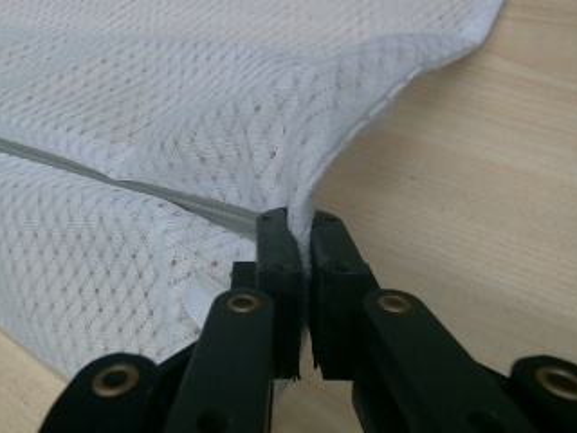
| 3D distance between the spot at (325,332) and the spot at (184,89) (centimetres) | 16.4 |
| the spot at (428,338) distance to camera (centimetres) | 6.4 |
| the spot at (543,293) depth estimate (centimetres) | 14.5 |
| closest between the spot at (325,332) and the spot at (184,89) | spot at (325,332) |
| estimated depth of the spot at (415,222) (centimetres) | 16.0 |
